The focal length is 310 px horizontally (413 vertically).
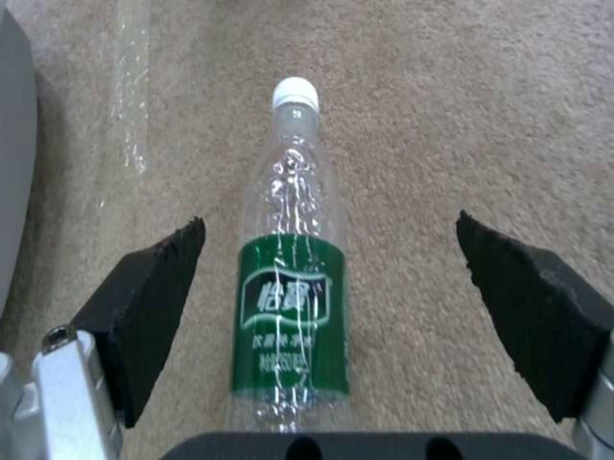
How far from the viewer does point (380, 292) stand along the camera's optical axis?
7.66 inches

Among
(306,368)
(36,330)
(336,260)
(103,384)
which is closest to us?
(103,384)

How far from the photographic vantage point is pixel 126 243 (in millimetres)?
245

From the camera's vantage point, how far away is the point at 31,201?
283mm

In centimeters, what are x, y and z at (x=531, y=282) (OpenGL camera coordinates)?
(6.2, -1.1, -8.5)

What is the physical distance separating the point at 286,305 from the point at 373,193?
4.14 inches

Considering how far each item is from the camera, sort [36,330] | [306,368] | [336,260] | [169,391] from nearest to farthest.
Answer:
[306,368], [336,260], [169,391], [36,330]

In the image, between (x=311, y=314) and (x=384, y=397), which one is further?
(x=384, y=397)

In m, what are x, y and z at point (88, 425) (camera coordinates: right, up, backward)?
(-0.042, -0.028, -0.059)

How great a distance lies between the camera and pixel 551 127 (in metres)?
0.207

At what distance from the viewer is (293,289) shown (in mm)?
142

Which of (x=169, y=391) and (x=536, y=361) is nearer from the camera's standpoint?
(x=536, y=361)

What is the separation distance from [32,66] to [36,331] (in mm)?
195

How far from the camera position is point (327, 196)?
0.171m

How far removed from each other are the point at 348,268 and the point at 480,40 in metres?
0.172

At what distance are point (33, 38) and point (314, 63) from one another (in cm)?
34.8

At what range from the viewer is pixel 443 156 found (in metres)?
0.215

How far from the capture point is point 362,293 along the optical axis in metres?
0.197

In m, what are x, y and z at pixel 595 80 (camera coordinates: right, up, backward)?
(0.196, 0.076, -0.212)

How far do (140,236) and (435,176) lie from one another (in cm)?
22.4

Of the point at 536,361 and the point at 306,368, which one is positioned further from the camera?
the point at 306,368

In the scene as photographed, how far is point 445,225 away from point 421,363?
6.8 cm

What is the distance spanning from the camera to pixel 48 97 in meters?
0.327
